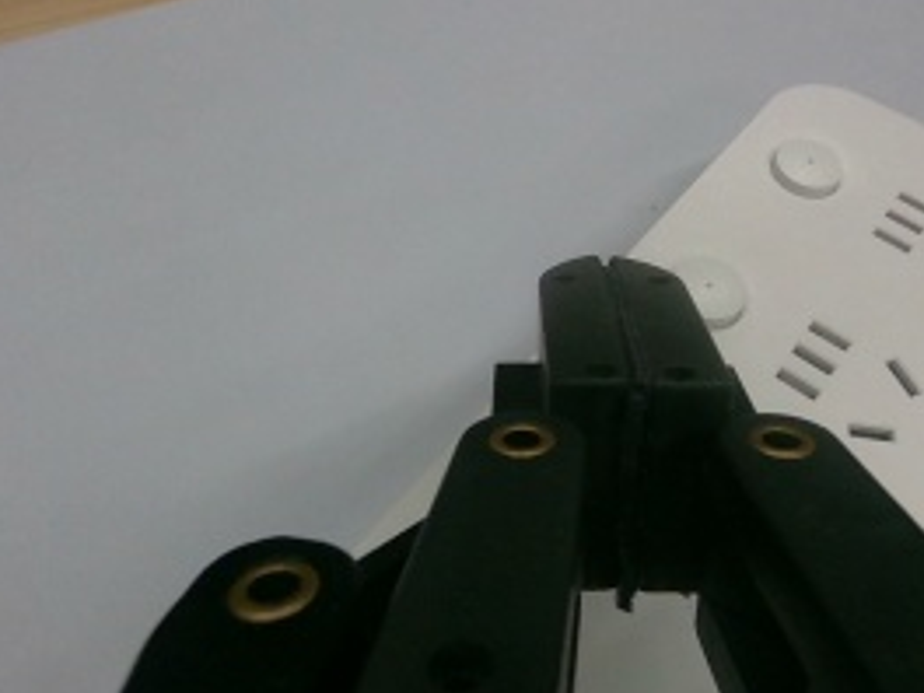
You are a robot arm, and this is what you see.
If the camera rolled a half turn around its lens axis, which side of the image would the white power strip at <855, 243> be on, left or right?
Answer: Left.
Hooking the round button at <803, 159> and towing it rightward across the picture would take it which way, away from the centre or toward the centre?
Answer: Away from the centre.
